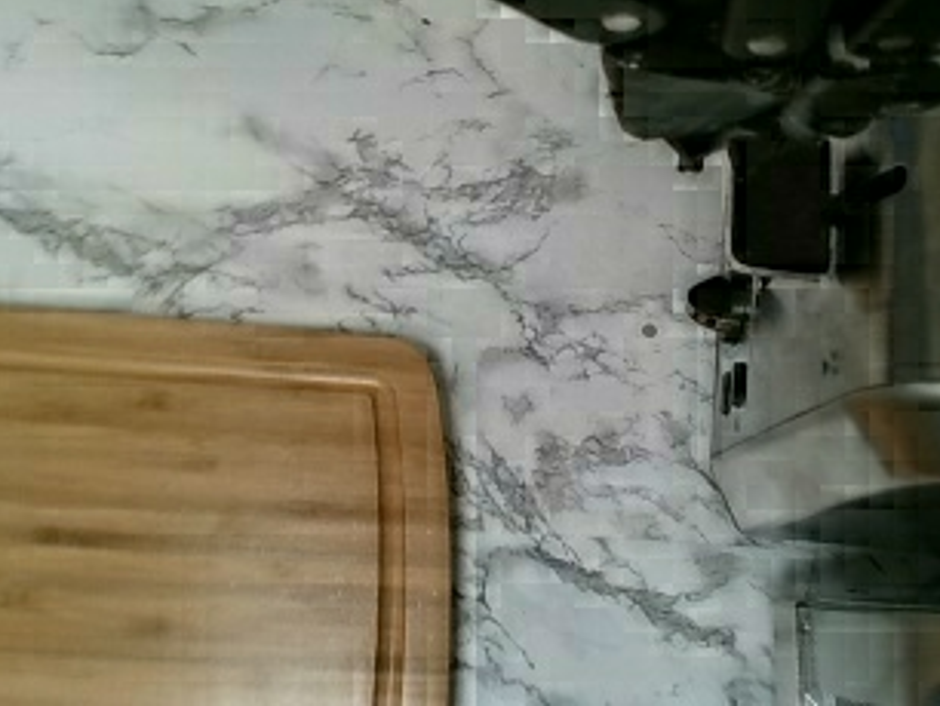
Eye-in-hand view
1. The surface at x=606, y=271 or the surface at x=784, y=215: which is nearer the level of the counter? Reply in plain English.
It's the surface at x=606, y=271.
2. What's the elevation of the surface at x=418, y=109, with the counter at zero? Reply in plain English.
It's 0.0 cm up.
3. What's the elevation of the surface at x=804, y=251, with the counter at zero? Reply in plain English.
Its height is 14.7 cm.
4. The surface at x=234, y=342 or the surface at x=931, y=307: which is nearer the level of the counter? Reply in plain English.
It's the surface at x=234, y=342.
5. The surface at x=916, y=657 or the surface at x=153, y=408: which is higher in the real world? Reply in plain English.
The surface at x=916, y=657 is higher.
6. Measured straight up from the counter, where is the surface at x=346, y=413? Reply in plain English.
It's 1.7 cm up.
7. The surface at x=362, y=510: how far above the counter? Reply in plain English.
Its height is 1.7 cm.
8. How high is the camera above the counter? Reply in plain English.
It's 38.3 cm up.
